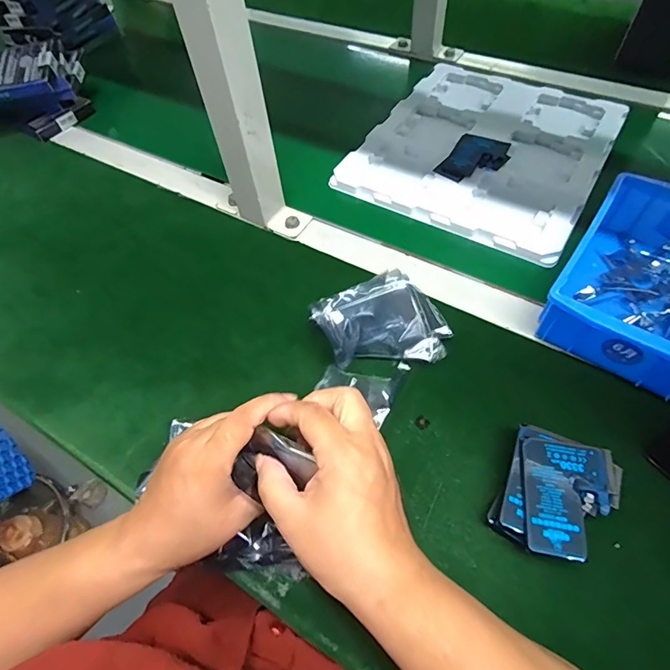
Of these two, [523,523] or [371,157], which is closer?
[523,523]

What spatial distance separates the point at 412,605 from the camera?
8.17 inches

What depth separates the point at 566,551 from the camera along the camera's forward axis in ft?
0.87

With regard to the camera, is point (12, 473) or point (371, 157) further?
point (12, 473)

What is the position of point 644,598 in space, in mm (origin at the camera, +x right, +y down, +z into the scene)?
(201, 171, 274)

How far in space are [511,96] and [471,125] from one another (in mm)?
91

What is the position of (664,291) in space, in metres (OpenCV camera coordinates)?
(0.318, -0.042, 0.407)

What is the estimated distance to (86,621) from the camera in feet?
0.87

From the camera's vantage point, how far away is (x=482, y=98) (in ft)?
2.02

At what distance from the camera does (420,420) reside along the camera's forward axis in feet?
1.16

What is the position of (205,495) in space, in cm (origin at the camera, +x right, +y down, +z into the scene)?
(-8.1, 10.1, 26.5)

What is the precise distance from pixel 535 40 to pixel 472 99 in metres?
0.23

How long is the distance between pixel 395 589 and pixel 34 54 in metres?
0.80

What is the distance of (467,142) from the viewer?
1.757 feet

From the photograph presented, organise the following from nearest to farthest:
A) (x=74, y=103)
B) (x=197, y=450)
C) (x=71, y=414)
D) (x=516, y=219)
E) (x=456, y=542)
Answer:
1. (x=197, y=450)
2. (x=456, y=542)
3. (x=71, y=414)
4. (x=516, y=219)
5. (x=74, y=103)

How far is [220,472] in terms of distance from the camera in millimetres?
270

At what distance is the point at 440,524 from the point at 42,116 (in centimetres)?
76.8

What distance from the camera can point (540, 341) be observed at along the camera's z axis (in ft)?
1.28

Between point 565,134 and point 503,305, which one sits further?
point 565,134

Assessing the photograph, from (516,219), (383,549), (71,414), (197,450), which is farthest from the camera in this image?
(516,219)

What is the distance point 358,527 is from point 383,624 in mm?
47

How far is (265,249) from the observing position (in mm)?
476

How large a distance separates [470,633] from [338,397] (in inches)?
5.44
